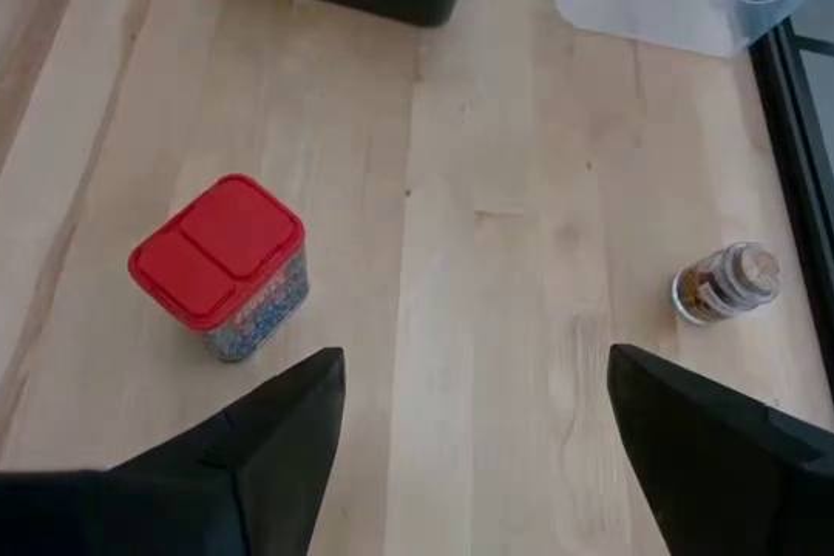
How wide does the small round jar measure (centimeters)? Digits only. 4.0
Report the depth value at the small round jar. Report lengths in centimeters. Digits only. 29.7
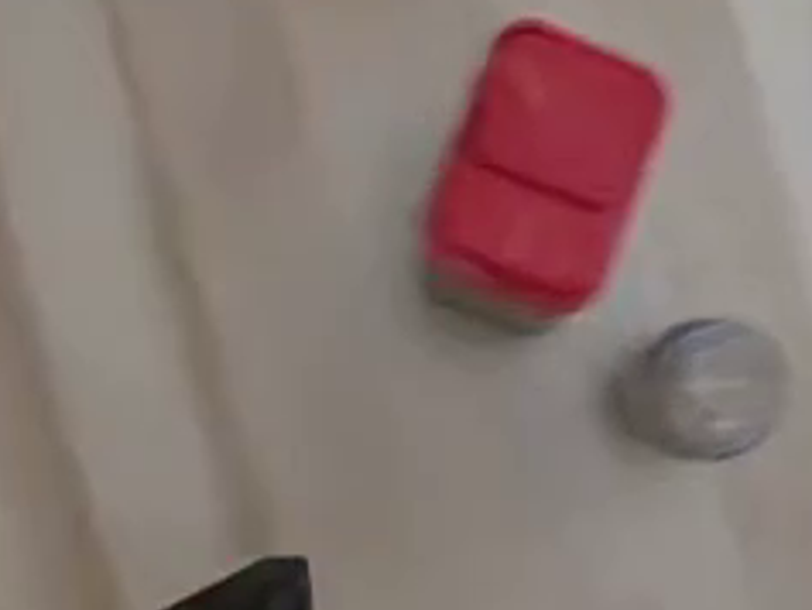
How wide does the tan-lidded jar measure (centimeters)? Digits only. 3.9
Report the depth value at the tan-lidded jar. Report lengths in centimeters. Digits only. 29.7
